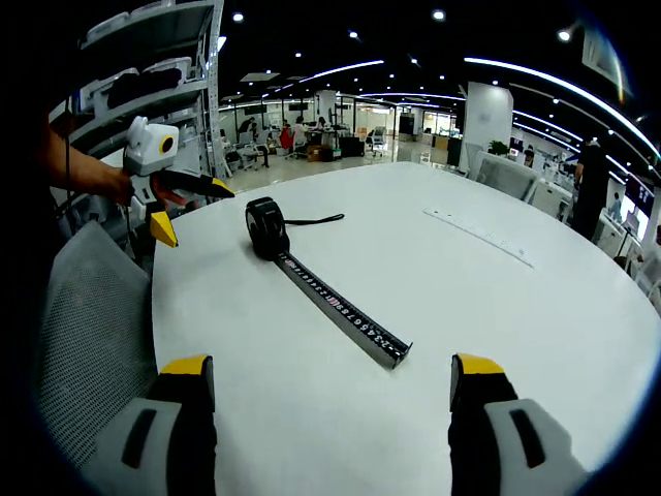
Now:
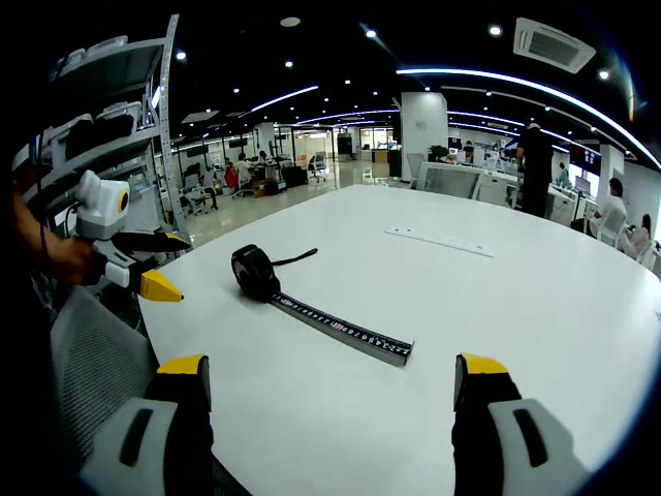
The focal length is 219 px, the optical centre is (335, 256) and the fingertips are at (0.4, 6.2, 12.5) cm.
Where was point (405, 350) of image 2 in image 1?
[398, 351]
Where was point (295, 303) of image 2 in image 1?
[299, 266]
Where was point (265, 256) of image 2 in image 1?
[279, 211]
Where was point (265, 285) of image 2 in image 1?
[273, 242]
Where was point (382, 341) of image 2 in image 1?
[376, 332]
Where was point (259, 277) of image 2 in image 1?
[267, 232]
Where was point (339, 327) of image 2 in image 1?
[334, 302]
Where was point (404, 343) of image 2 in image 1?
[400, 342]
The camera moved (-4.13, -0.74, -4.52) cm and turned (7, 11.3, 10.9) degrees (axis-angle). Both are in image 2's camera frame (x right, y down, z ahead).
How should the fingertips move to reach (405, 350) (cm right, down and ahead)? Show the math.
Same point in image 1: (398, 351)
Lens distortion: small
Corrected for the turn = (398, 351) rotated by (-7, -11.3, -10.9) degrees = (375, 369)
Parallax in x = 375 - 405 = -30 px
Pixels from centre = 375 - 335 = 40 px
Depth = (focal length * move right - pixels from centre * move ahead) / parallax = (219 * (-4.13) - 40 * (-4.52)) / (-30) = (-904.47 - (-180.8)) / (-30) = -723.67 / (-30) = 24.1 cm
Right of the camera ~ 8.6 cm
Down from the camera ~ 11.6 cm
Offset = (right, down, depth) - fingertips = (8.6, 11.6, 24.1) - (0.4, 6.2, 12.5) = (8.2, 5.4, 11.6) cm
Between the fingers? no
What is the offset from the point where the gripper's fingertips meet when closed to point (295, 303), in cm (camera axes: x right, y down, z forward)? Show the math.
Same point in image 1: (299, 266)
Lens distortion: small
Corrected for the turn = (299, 266) rotated by (-7, -11.3, -10.9) degrees = (257, 306)
Parallax in x = 257 - 295 = -38 px
Pixels from centre = 257 - 335 = -78 px
Depth = (focal length * move right - pixels from centre * move ahead) / parallax = (219 * (-4.13) - (-78) * (-4.52)) / (-38) = (-904.47 - 352.56) / (-38) = -1257.03 / (-38) = 33.1 cm
Right of the camera ~ -6.1 cm
Down from the camera ~ 7.3 cm
Offset = (right, down, depth) - fingertips = (-6.1, 7.3, 33.1) - (0.4, 6.2, 12.5) = (-6.5, 1.1, 20.6) cm
Between the fingers? no
